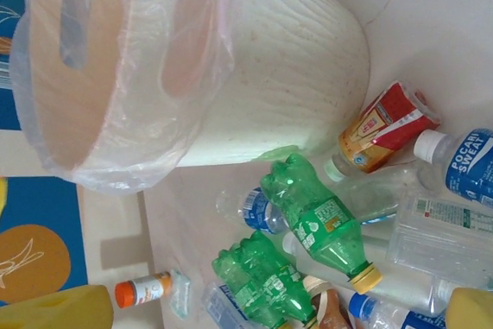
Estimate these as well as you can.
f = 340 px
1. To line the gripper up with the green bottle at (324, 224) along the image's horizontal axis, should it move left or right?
right
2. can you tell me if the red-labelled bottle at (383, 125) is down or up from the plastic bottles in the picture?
up
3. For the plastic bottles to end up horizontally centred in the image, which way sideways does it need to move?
left
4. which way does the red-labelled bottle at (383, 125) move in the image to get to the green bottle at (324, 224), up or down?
down
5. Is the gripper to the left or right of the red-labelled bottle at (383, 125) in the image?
left
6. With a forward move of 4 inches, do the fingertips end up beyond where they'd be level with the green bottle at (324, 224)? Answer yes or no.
no
